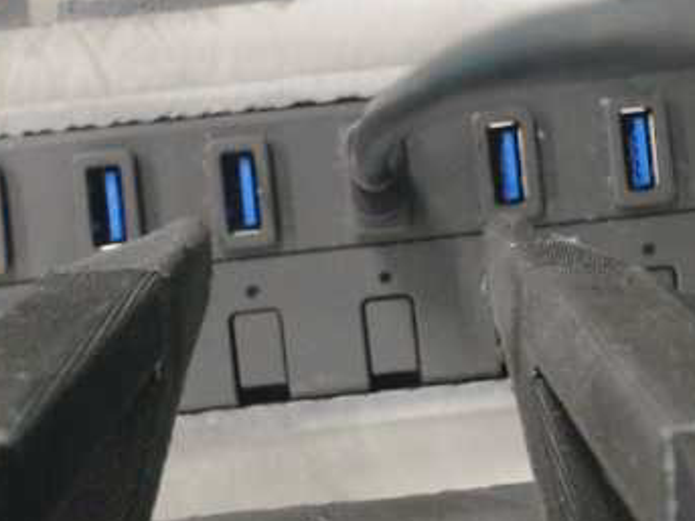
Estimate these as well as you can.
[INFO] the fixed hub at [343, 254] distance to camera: 20.7 cm.
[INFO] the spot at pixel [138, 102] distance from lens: 21.0 cm.
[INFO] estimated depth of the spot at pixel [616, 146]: 20.7 cm.
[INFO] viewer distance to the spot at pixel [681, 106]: 20.8 cm.
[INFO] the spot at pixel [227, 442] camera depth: 20.8 cm.
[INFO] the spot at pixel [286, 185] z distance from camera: 20.7 cm.
